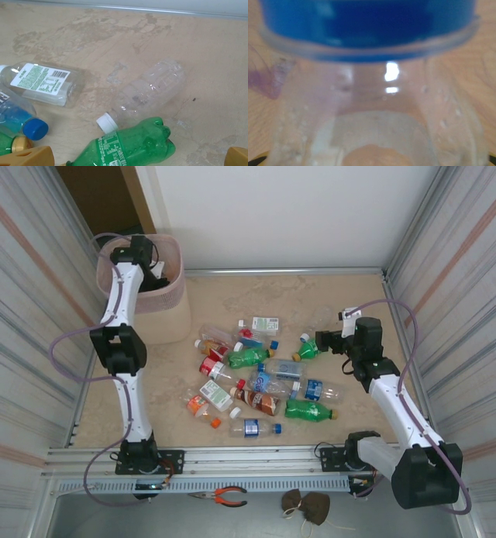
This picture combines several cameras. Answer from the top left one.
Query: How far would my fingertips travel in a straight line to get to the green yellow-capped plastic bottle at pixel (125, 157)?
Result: approx. 12.4 centimeters
